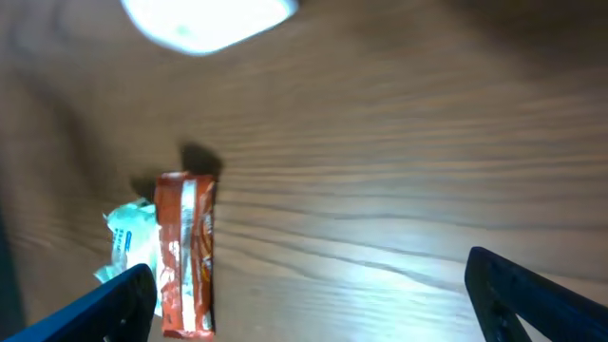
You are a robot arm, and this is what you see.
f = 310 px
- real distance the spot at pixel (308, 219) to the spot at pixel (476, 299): 15.1 cm
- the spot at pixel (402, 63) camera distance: 18.7 cm
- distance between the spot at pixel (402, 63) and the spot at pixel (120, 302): 18.2 cm
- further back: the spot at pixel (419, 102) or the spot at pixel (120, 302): the spot at pixel (419, 102)
